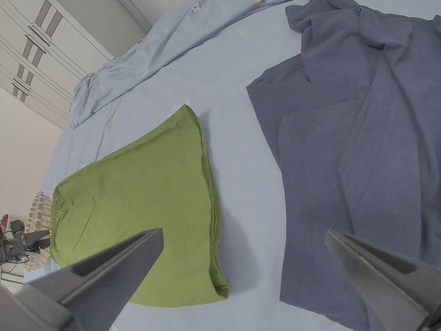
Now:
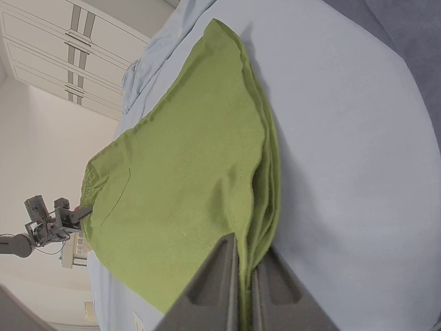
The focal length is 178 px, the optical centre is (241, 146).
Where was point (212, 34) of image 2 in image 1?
[182, 118]
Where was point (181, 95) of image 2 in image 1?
[151, 153]
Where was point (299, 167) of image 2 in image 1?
[228, 224]
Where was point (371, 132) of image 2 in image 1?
[260, 213]
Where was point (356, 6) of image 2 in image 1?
[273, 135]
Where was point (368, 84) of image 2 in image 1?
[264, 189]
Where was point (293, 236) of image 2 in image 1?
[224, 255]
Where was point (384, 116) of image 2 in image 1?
[267, 207]
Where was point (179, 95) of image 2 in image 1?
[149, 152]
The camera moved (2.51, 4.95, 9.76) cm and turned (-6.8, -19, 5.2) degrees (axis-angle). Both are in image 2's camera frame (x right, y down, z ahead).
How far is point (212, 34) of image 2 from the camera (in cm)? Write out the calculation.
Match in image 1: (182, 118)
Lens distortion: too large to triangulate
Estimated depth ≈ 16.5 cm
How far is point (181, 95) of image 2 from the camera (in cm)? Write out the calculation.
Match in image 1: (151, 153)
Lens distortion: too large to triangulate
Estimated depth ≈ 21.6 cm
